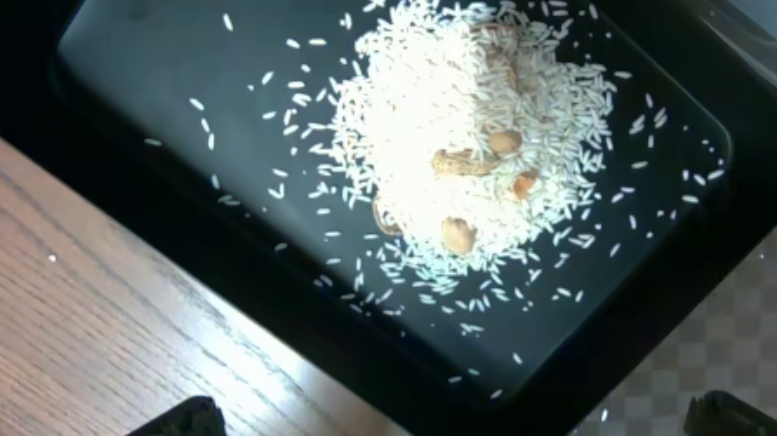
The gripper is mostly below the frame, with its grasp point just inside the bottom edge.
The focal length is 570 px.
Please give the horizontal and the vertical move that line up the jaws with the black tray near (136, 51). -> left: 129 millimeters and up: 35 millimeters
How much does the wrist need to advance for the fingertips to be even with the black tray near (136, 51)? -> about 166 millimeters
